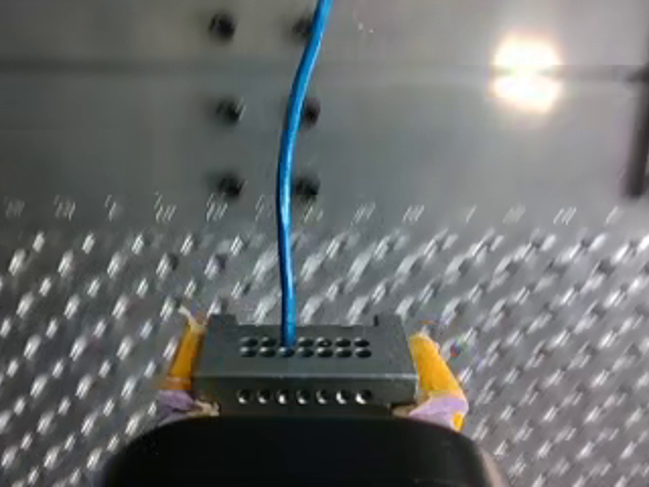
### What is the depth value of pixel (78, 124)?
9.0in

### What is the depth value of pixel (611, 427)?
11.2in

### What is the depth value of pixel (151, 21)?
8.6in

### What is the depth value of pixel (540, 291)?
10.3in

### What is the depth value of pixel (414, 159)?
9.4in

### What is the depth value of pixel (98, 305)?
10.0in

